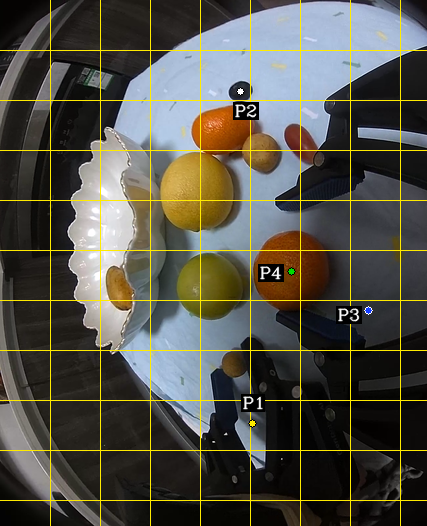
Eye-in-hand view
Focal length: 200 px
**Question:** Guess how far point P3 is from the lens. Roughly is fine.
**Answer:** ~10 cm.

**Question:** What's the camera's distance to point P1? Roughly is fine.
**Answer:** ~15 cm.

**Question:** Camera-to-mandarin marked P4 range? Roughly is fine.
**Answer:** ~10 cm.

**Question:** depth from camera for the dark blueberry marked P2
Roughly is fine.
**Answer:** ~13 cm.

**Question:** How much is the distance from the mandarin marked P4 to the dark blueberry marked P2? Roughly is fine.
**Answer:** ~15 cm.

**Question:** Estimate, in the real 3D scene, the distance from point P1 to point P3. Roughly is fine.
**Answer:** ~15 cm.

